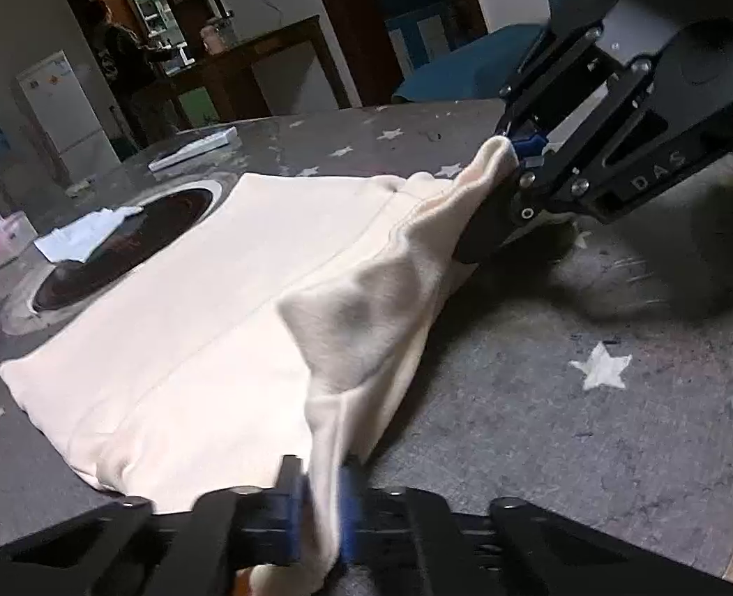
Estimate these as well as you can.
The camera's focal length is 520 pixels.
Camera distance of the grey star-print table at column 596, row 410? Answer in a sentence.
Seen from the camera, the grey star-print table at column 596, row 410 lies at a depth of 165 millimetres.
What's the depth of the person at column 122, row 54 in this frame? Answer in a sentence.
The depth at the person at column 122, row 54 is 3908 millimetres.
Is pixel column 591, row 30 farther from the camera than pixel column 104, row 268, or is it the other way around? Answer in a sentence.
Between pixel column 591, row 30 and pixel column 104, row 268, the object deeper in the scene is pixel column 104, row 268.
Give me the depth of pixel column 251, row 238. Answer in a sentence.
Pixel column 251, row 238 appears at a camera distance of 364 millimetres.
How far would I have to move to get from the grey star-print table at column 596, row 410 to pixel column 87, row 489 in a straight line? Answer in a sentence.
Pixel column 87, row 489 lies at a distance from the grey star-print table at column 596, row 410 of about 222 millimetres.
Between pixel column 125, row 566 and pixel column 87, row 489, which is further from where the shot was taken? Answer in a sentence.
Between pixel column 87, row 489 and pixel column 125, row 566, the object deeper in the scene is pixel column 87, row 489.
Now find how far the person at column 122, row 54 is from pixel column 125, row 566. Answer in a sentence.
A straight line from pixel column 125, row 566 to the person at column 122, row 54 would be 4922 millimetres long.
